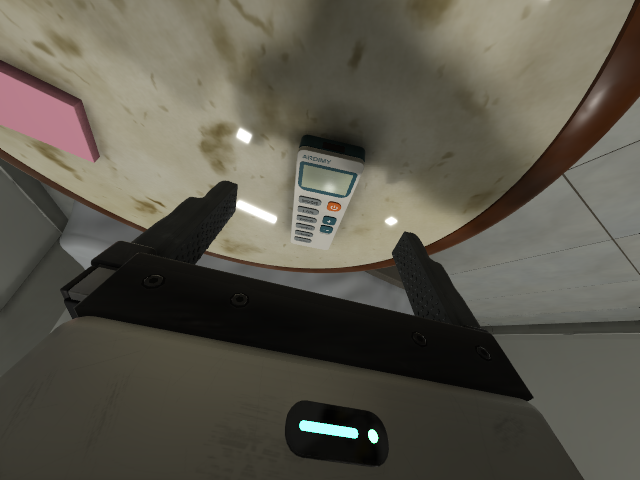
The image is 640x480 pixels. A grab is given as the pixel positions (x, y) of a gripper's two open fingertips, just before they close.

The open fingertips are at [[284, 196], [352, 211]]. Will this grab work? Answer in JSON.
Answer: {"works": true}

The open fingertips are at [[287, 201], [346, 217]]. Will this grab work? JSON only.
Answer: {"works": true}

